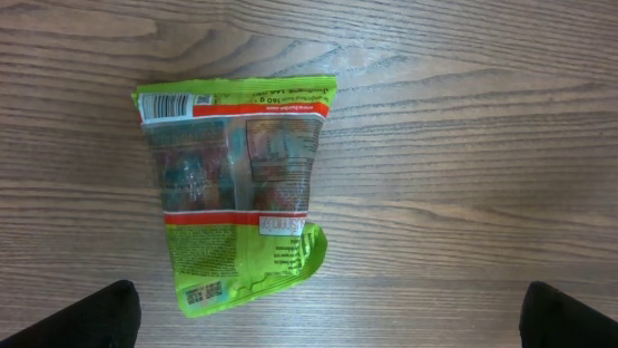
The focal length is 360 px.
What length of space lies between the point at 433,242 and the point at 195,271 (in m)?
0.20

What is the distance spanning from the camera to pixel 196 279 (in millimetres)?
275

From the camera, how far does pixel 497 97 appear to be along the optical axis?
0.983 ft

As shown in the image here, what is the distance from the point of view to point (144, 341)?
31.4 centimetres

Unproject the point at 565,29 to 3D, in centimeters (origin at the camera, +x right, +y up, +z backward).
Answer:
(21.6, 12.2, -29.3)

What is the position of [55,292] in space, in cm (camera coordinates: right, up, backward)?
(-20.2, -9.4, -29.4)

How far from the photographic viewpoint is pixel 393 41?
0.28m

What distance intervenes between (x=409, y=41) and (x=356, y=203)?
5.39 inches

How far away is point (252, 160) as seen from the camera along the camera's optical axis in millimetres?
248

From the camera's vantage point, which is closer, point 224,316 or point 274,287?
point 274,287

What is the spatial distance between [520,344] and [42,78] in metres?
0.31

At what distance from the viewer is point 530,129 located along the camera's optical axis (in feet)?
1.02

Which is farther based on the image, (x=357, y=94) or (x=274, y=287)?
(x=357, y=94)

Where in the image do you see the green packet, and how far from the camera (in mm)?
(239, 184), 251 mm

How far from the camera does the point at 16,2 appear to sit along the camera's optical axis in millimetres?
247

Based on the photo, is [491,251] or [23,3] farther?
[491,251]

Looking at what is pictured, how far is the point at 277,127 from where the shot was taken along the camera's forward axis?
246mm

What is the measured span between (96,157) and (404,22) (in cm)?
25.5
